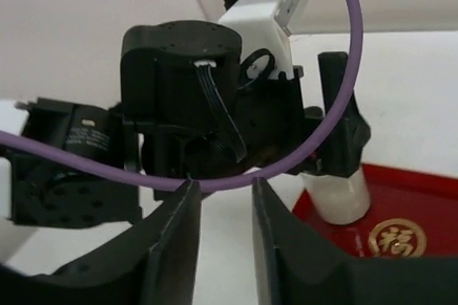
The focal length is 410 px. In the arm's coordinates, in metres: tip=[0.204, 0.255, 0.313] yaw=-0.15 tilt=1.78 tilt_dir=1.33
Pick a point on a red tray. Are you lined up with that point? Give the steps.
Red tray: pixel (422, 214)
Where the gripper would land, going straight down: below the picture
Error right in the picture ~ 0.093 m
Error up in the picture ~ 0.188 m
Picture right, in the arm's axes = (cos(yaw), sin(yaw)) = (cos(-0.15), sin(-0.15)) = (0.989, -0.149)
Picture up, in the arm's axes = (-sin(yaw), cos(yaw)) = (0.149, 0.989)
Move = error right * picture right + error up * picture up = 0.093 * (0.989, -0.149) + 0.188 * (0.149, 0.989) = (0.120, 0.172) m
Target = tip + move = (0.204, 0.255) + (0.120, 0.172) = (0.324, 0.427) m
Distance to move = sqrt(0.120**2 + 0.172**2) = 0.210 m
Lined up (within 0.02 m)? 0.210 >= 0.02, so no
